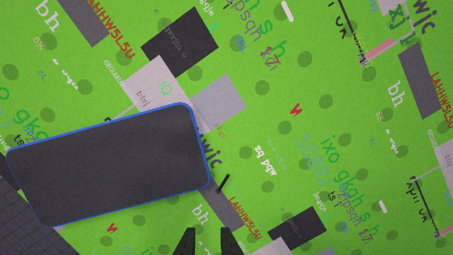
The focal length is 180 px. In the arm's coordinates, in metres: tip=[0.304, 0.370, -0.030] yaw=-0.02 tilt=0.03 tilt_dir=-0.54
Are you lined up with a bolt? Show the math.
Bolt: at (222, 184)
Spot straight below the gripper: (205, 185)
Offset right in the picture: about 0.016 m
Offset up in the picture: about -0.002 m
Picture right, in the arm's axes = (cos(yaw), sin(yaw)) = (cos(-0.02), sin(-0.02)) = (1.000, -0.020)
Picture up, in the arm's axes = (-sin(yaw), cos(yaw)) = (0.020, 1.000)
Move = offset right * picture right + offset up * picture up = 0.016 * (1.000, -0.020) + (-0.002) * (0.020, 1.000) = (0.016, -0.002) m
Goal = tip + move = (0.304, 0.370) + (0.016, -0.002) = (0.320, 0.368) m
Length of the move = sqrt(0.016^2 + (-0.002)^2) = 0.016 m
Lined up (within 0.02 m)? 0.016 < 0.02, so yes
